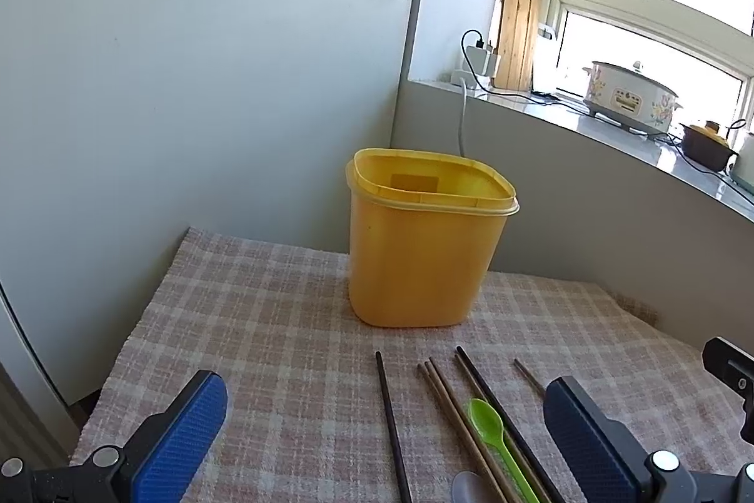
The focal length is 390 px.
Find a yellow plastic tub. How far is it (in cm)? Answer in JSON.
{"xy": [429, 215], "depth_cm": 27.4}
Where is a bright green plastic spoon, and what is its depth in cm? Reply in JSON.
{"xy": [489, 424], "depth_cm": 24.9}
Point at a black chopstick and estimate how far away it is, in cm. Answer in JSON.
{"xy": [402, 478], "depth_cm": 21.0}
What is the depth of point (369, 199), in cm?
26.1
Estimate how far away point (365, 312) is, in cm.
32.2
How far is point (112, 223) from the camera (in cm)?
33.6
